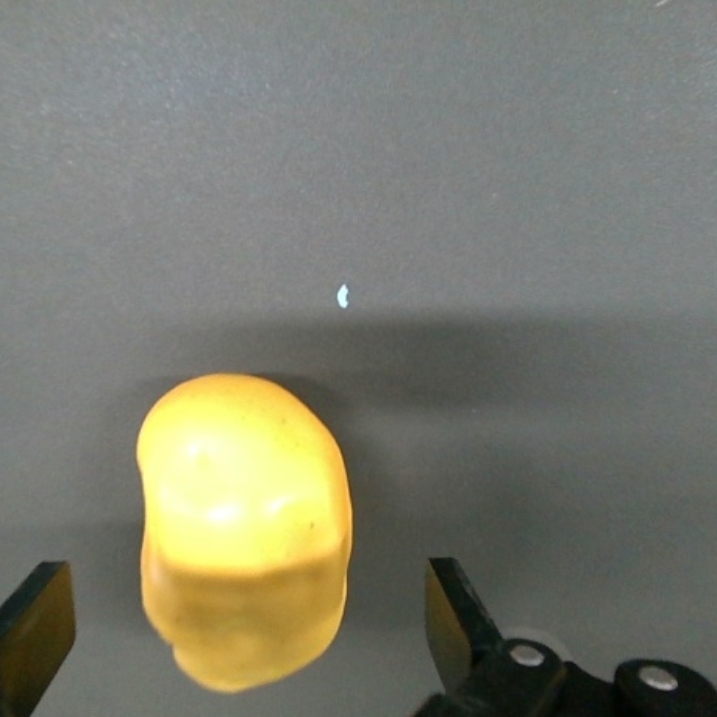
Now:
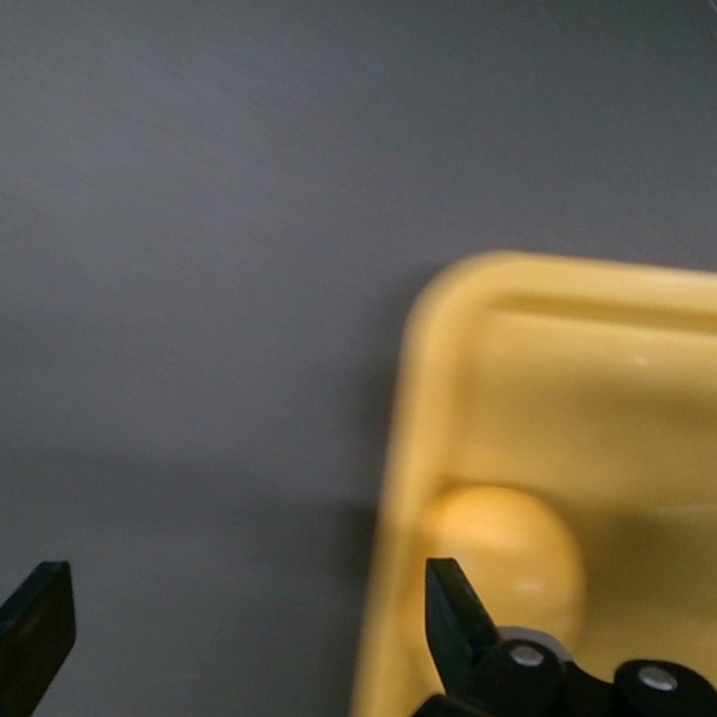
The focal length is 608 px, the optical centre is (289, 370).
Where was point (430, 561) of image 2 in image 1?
on the gripper
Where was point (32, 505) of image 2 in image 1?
[633, 519]
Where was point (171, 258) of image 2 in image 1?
out of view
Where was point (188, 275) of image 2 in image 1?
out of view
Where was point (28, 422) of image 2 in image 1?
[638, 396]
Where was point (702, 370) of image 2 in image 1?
out of view
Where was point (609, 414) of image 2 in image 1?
out of view
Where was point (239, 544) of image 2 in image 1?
out of view
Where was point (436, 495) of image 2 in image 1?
out of view
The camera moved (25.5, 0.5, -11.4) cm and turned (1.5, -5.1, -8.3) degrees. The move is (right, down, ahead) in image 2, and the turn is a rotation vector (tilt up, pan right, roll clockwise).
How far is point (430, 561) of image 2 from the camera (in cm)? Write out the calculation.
In image 1: it moves with the camera, so can't triangulate
Depth ≈ 14.9 cm
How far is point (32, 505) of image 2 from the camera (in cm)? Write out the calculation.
In image 1: (633, 519)
Lens distortion: small
Corrected for the turn = (633, 519) rotated by (-1.5, 5.1, 8.3) degrees = (683, 600)
Disparity in x = 683 - 32 = 651 px
Pixels from centre = 683 - 289 = 394 px
Depth = (focal length · move right - pixels from centre · move ahead) / disparity = (608 · 25.5 - 394 · (-11.4)) / 651 = (15504 - (-4491.6)) / 651 = 19995.6 / 651 = 30.7 cm
